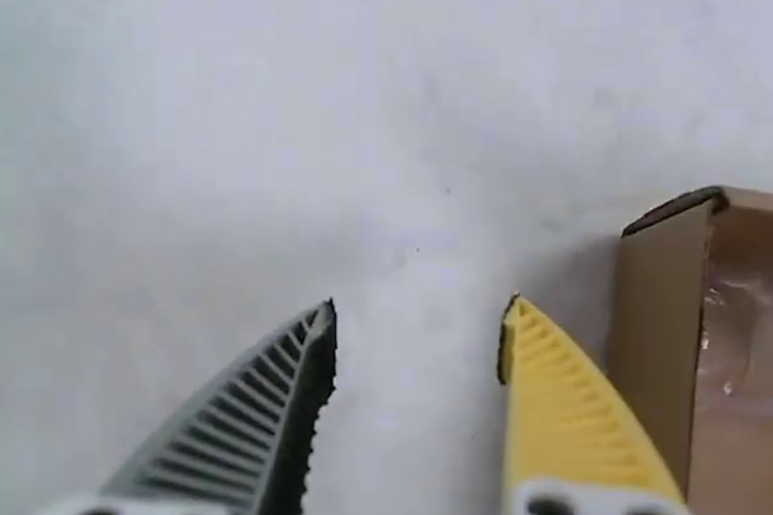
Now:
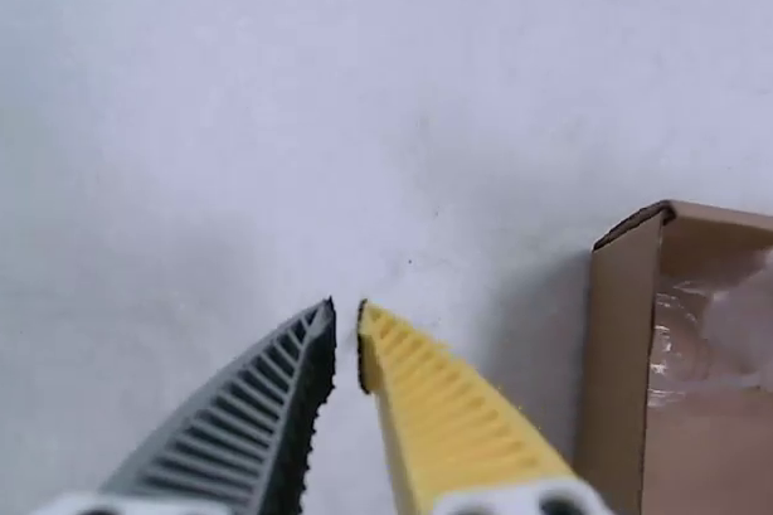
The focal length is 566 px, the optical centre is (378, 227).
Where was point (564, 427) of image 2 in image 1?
hidden
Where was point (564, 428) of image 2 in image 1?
hidden
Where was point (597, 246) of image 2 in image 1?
[627, 231]
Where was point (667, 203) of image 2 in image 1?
[718, 189]
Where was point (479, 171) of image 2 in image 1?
[495, 144]
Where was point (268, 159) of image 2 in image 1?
[258, 129]
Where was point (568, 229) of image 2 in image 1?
[594, 210]
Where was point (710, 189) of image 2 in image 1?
[754, 166]
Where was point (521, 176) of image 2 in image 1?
[543, 150]
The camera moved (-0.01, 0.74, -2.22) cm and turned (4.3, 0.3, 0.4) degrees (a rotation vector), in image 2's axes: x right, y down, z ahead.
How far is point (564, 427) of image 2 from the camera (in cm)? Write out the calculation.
Match in image 1: hidden, so can't triangulate
Estimated depth ≈ 19.2 cm
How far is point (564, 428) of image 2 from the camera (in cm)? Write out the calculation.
Match in image 1: hidden, so can't triangulate
Estimated depth ≈ 19.2 cm
